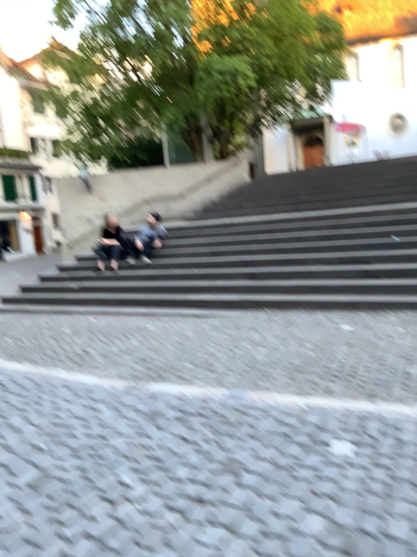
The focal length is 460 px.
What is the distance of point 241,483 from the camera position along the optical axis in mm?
2318

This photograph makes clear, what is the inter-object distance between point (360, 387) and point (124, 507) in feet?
6.97

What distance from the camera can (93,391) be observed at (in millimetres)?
3811

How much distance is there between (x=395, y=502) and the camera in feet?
6.87

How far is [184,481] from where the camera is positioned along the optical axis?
7.78 ft

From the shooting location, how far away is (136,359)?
4.52 meters

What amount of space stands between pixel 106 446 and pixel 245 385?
1.31 m

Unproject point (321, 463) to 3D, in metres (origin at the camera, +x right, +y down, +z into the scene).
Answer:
(0.61, 1.02, 2.46)

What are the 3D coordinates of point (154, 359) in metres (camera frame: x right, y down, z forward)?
(-0.52, 0.84, 4.50)

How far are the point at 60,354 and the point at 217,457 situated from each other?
2686mm

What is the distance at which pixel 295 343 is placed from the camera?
189 inches

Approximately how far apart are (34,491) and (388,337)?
11.3 feet

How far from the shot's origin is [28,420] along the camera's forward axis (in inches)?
135

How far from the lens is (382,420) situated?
2959mm

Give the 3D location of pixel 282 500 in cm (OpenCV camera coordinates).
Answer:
(35, 106, 214)

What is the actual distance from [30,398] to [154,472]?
72.3 inches

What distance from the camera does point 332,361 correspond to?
4.25 metres
